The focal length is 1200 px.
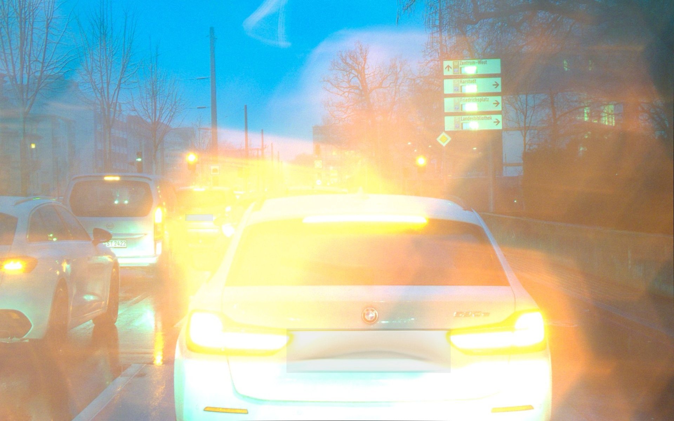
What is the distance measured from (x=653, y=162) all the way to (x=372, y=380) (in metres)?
17.3

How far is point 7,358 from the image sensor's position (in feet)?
31.9

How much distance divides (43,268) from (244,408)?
5247 mm

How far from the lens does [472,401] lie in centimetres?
516

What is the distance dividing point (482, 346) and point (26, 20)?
2152 centimetres

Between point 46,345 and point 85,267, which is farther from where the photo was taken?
point 85,267

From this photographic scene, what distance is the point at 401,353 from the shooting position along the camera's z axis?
17.0ft

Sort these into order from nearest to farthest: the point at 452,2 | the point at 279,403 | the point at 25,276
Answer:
1. the point at 279,403
2. the point at 25,276
3. the point at 452,2

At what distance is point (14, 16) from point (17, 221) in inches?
616

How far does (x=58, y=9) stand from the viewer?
2571 cm

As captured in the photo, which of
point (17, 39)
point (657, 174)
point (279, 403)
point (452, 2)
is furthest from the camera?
point (452, 2)

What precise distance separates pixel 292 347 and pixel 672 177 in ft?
52.2

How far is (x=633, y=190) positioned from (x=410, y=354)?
1749cm

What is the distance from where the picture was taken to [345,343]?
17.0 feet

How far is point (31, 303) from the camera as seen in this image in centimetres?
975

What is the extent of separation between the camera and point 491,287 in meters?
5.14

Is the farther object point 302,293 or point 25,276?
point 25,276

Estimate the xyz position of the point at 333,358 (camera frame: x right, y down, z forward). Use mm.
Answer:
(-4, 650, 5179)

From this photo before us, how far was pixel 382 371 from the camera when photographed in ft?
16.9

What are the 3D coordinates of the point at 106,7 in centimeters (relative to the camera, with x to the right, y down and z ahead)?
(-670, -580, 3537)

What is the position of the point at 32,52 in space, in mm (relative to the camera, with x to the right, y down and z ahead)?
(-6317, -3183, 25101)

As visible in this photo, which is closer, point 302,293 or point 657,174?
point 302,293

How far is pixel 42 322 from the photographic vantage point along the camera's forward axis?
32.4 ft
